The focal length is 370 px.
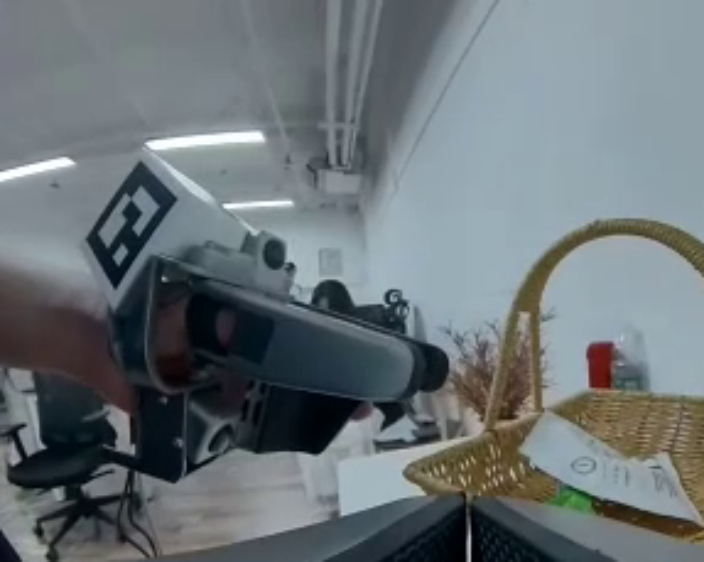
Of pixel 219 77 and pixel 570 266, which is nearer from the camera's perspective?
pixel 570 266

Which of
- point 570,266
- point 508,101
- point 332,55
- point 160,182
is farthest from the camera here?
point 332,55

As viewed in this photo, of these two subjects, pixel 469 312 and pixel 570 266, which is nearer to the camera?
pixel 570 266

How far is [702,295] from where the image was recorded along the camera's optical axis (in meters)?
0.426

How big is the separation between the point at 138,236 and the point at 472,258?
4.987ft

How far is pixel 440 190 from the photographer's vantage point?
1.998m

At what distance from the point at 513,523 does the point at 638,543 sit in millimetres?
32

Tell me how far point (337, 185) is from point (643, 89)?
4790 millimetres

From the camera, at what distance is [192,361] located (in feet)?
0.591

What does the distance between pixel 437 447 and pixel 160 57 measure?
395.6 centimetres

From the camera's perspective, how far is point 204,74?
3.415 metres

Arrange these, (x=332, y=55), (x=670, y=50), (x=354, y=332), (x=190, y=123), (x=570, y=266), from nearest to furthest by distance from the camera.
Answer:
(x=354, y=332) < (x=670, y=50) < (x=570, y=266) < (x=332, y=55) < (x=190, y=123)

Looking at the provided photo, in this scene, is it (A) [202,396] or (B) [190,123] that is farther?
(B) [190,123]

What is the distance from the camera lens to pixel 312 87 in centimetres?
374.5

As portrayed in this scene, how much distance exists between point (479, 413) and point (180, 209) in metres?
0.590

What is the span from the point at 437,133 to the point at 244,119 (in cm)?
282.8

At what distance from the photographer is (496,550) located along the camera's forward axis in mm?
78

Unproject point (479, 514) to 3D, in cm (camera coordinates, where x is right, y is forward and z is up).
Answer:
(3.2, 8.7, -6.5)

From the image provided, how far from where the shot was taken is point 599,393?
253mm

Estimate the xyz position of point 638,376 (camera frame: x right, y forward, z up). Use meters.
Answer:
(0.546, 0.555, -0.185)

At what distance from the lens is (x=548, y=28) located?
2.768 feet

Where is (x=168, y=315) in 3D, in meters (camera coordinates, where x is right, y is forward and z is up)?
(-0.085, 0.171, -0.014)

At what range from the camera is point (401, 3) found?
94.84 inches
